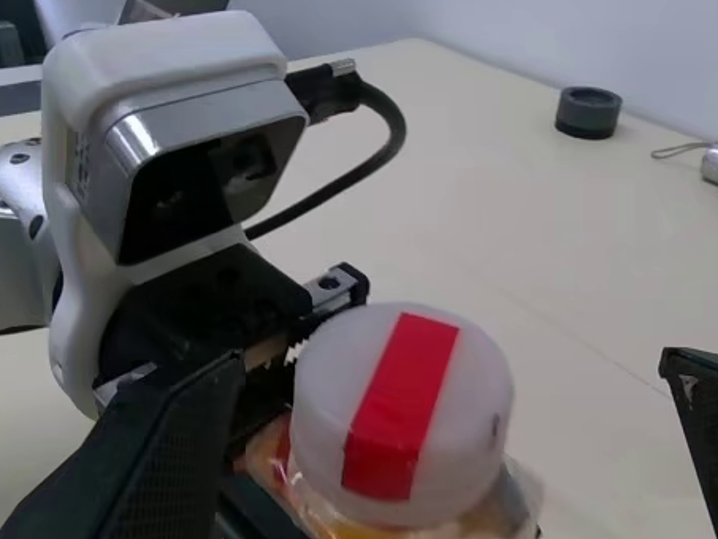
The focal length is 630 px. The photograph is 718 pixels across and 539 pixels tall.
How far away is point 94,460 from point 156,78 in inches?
3.36

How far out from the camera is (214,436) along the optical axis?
8.8 cm

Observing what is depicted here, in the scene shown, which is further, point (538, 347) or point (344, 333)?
point (538, 347)

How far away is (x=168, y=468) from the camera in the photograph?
7.2cm

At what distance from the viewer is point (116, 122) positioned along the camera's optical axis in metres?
0.125

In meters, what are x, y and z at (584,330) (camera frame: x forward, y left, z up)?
(0.404, -0.148, -0.040)

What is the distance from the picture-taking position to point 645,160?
622 mm

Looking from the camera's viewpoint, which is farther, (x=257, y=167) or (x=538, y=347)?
(x=538, y=347)

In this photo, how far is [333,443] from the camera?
107 mm

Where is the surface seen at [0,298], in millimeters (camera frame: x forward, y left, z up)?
(227, 127, -11)

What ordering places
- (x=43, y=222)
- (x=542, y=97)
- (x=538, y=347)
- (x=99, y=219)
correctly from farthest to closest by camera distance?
(x=542, y=97) > (x=538, y=347) > (x=43, y=222) > (x=99, y=219)

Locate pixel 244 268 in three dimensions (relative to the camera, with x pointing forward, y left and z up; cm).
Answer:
(18.1, 3.2, 0.0)

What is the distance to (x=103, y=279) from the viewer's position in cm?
16.5

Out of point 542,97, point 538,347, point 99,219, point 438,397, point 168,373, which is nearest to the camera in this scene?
point 168,373

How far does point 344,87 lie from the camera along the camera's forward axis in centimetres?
17.3

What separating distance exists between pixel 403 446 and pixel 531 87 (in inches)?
30.18

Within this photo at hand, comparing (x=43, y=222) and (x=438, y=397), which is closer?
(x=438, y=397)

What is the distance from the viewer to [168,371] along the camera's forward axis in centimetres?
8.7

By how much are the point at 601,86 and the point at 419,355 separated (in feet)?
2.395

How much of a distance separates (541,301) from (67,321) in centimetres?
32.9

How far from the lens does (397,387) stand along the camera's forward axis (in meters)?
0.111

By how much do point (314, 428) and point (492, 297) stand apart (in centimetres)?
34.0
